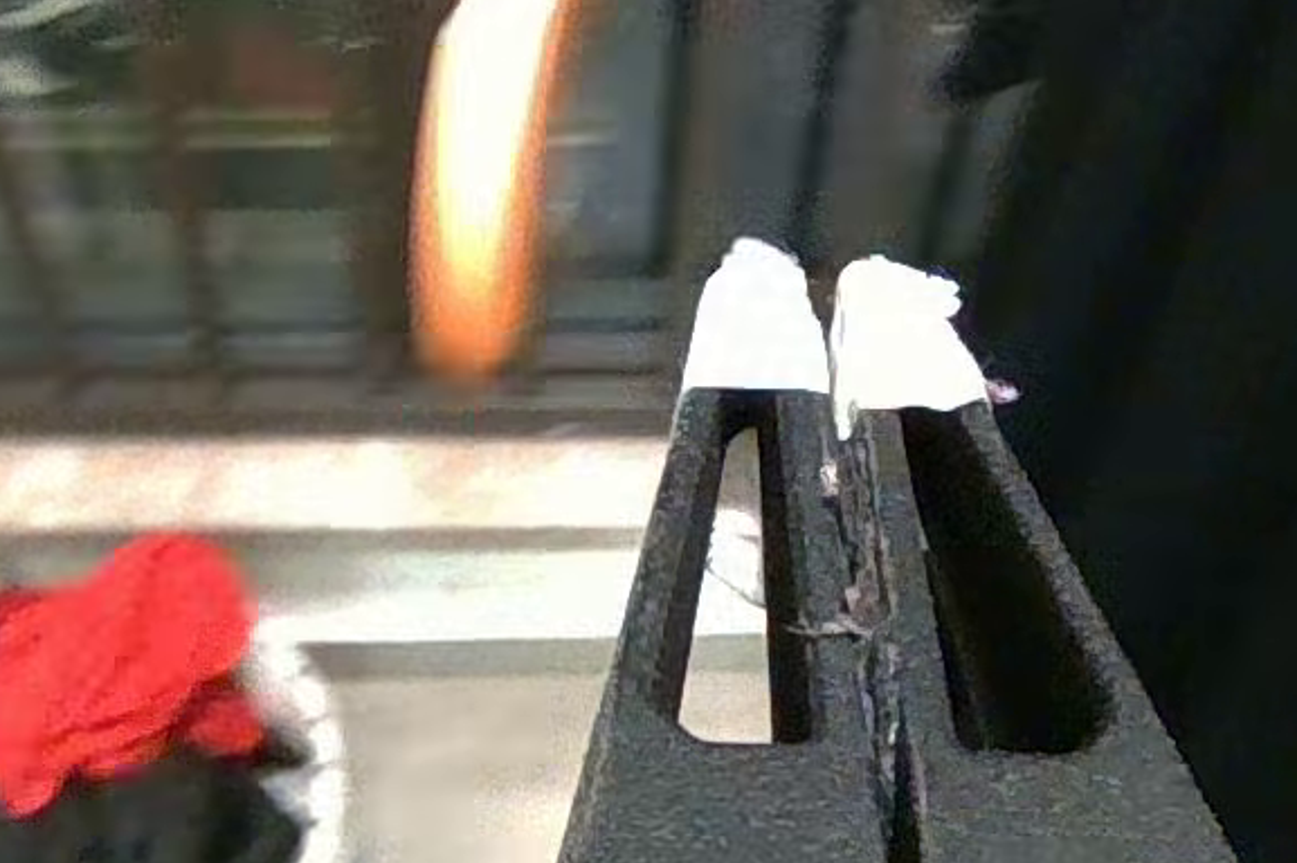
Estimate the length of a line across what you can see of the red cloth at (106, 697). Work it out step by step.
Actual size ≈ 14.1 cm
Endpoints: (76, 584), (126, 771)
Size in the image = √((126 - 76)² + (771 - 584)²) = 194 px
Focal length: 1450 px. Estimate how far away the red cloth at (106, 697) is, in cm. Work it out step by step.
Depth = focal length · actual size / size in the image = 1450 · 14.1 / 194 = 105.4 cm
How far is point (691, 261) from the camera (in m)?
1.22
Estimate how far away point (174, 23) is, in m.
1.03
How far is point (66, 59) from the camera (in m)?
1.05
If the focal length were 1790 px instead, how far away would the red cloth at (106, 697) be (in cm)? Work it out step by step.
Depth = focal length · actual size / size in the image = 1790 · 14.1 / 194 = 130.1 cm
